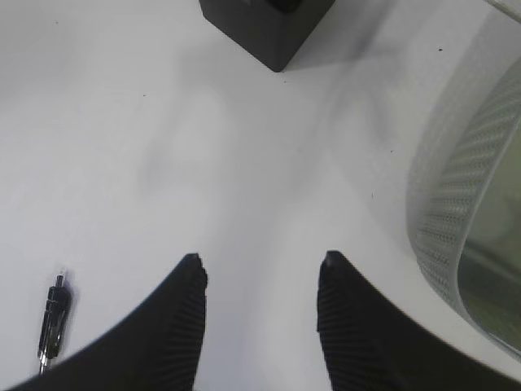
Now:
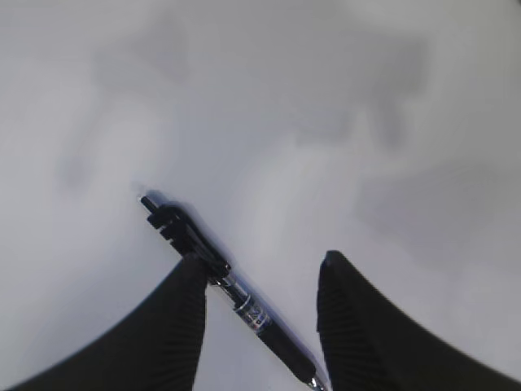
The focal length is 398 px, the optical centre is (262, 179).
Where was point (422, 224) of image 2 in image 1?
out of view
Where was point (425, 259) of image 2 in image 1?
out of view
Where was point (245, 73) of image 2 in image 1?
[240, 303]
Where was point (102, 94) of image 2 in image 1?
hidden
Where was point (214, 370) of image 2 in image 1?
out of view
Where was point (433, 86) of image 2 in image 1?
hidden
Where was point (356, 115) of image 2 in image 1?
[315, 336]
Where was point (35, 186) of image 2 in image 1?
hidden
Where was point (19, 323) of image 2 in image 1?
out of view
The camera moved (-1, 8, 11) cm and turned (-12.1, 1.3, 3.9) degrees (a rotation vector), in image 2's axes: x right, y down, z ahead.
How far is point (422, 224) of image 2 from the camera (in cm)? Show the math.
Match in image 1: out of view, so can't triangulate
Depth by eye ≈ 21.3 cm
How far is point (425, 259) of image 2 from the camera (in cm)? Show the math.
Match in image 1: out of view, so can't triangulate
Depth by eye ≈ 21.6 cm
